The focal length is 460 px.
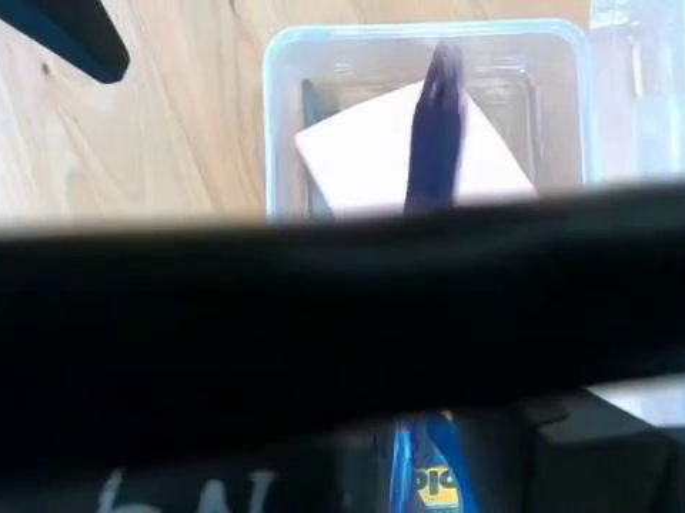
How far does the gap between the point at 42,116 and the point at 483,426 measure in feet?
0.73

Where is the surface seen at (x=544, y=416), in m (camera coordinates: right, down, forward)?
(0.027, 0.021, 0.059)

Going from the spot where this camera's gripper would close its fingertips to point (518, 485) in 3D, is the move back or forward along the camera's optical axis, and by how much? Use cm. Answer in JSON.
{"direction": "back", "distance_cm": 4.3}

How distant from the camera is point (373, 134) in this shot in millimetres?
184

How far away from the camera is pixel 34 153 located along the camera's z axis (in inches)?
8.27

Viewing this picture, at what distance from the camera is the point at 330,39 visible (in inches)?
8.14

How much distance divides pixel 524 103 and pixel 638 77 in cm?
5.6

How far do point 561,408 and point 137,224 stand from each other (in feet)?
0.63

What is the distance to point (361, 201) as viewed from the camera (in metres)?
0.18

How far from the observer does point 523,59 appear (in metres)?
0.20

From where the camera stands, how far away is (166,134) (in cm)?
20.9

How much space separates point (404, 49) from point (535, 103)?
6.4 centimetres

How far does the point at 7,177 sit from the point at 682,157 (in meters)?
0.30

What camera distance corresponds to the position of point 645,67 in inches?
8.01

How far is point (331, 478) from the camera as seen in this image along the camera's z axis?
36 mm

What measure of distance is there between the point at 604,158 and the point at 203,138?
18.0cm

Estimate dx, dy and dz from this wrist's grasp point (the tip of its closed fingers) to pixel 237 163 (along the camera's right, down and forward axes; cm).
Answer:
(-6.4, -6.0, 10.0)

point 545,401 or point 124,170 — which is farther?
point 124,170

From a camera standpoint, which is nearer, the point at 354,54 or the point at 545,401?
the point at 545,401

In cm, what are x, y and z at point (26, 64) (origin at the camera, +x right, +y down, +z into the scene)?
(-13.7, -8.3, 21.0)

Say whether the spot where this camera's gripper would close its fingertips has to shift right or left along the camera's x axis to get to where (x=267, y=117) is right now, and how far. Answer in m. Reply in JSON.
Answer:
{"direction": "left", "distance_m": 0.051}

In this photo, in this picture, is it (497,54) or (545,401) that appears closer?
(545,401)

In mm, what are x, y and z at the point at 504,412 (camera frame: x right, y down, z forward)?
(25, 24, 69)

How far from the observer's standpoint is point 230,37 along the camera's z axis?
20.8 centimetres

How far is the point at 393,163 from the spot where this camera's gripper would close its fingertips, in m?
0.09
